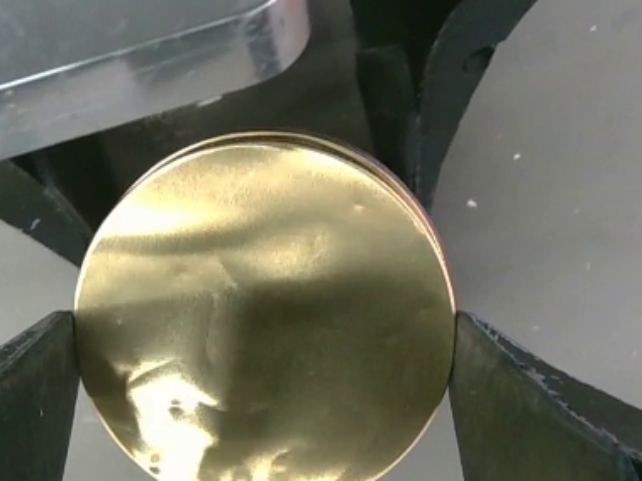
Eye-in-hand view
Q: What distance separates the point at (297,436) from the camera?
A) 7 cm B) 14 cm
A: B
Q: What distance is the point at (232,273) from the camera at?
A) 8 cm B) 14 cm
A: B
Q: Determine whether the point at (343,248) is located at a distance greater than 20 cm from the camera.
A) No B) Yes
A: A
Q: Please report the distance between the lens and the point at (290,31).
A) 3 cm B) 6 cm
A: B
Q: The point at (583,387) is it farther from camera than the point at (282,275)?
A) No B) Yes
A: A
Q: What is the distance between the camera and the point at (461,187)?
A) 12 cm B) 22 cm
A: B
